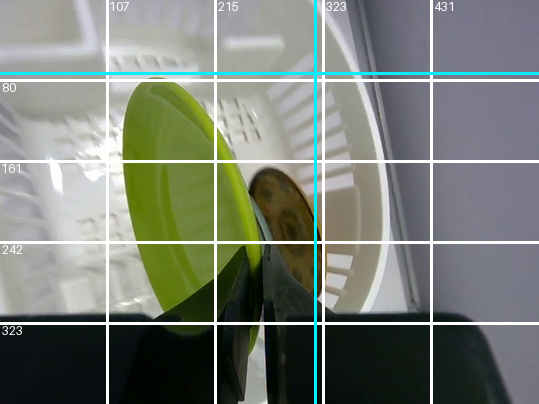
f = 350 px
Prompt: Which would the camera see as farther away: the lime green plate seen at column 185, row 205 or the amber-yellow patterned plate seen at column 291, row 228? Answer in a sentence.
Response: Between the lime green plate seen at column 185, row 205 and the amber-yellow patterned plate seen at column 291, row 228, the one lying at greater depth is the amber-yellow patterned plate.

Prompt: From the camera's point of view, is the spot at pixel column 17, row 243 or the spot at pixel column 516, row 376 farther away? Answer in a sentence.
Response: Of the two, the spot at pixel column 516, row 376 and the spot at pixel column 17, row 243, the farther is the spot at pixel column 516, row 376.

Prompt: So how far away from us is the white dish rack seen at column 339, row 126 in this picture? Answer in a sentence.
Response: Judging by eye, the white dish rack seen at column 339, row 126 is 37.1 cm from the camera.

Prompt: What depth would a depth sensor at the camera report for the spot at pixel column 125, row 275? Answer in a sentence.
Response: The spot at pixel column 125, row 275 has a depth from the camera of 37.3 cm.

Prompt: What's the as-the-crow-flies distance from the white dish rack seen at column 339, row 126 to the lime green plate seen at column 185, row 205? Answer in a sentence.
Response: distance from the white dish rack seen at column 339, row 126 to the lime green plate seen at column 185, row 205 is roughly 22.5 cm

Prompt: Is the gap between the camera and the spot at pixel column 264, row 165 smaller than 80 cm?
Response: yes

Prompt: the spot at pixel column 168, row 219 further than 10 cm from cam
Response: yes

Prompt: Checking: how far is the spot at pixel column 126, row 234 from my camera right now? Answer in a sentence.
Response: Measured from the camera, the spot at pixel column 126, row 234 is 38.1 cm away.

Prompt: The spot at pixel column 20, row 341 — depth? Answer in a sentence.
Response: In camera coordinates, the spot at pixel column 20, row 341 has a depth of 3.2 cm.

